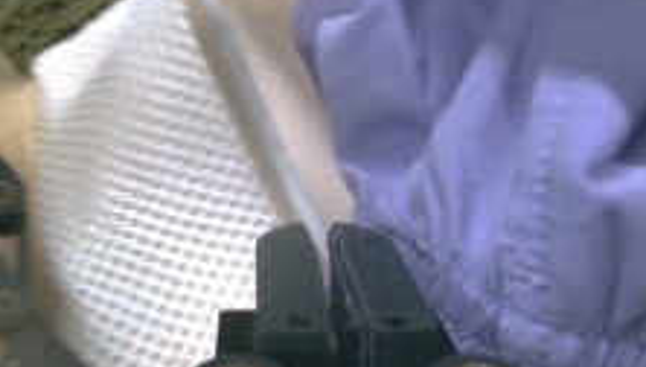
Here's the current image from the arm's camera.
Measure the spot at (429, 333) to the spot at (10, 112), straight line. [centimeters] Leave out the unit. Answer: 21.2
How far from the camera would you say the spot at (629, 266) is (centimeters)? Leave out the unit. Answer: 9.3
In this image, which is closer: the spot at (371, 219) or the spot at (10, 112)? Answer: spot at (371, 219)
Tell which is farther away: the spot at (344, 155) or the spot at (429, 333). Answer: spot at (344, 155)
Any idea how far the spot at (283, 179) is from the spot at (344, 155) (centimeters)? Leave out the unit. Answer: 1.9
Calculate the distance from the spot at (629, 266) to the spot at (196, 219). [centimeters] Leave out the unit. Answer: 9.6
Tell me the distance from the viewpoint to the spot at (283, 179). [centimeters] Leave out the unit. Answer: 15.4
